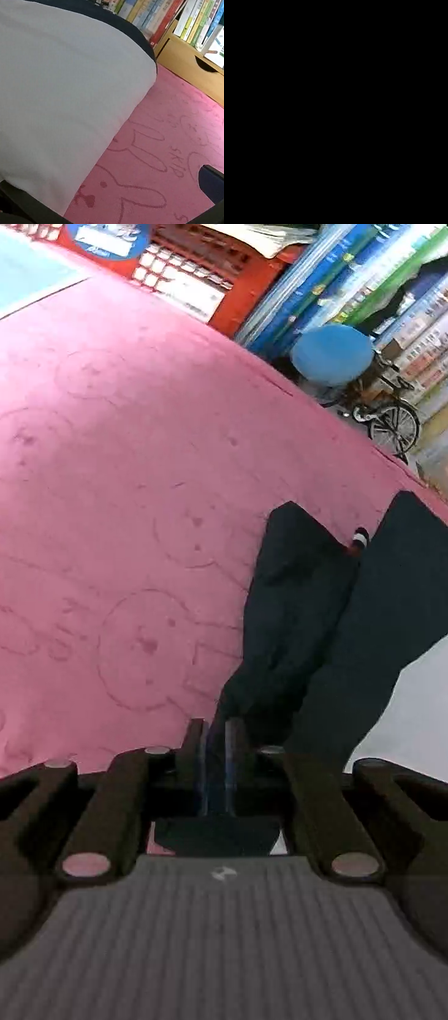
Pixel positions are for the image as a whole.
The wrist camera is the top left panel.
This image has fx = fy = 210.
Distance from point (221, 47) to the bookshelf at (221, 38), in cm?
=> 2
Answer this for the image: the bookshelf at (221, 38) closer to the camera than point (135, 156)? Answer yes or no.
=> no
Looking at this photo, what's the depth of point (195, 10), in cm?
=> 50
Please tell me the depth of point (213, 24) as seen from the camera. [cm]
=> 50
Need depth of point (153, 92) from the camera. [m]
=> 0.37
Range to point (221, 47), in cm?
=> 46
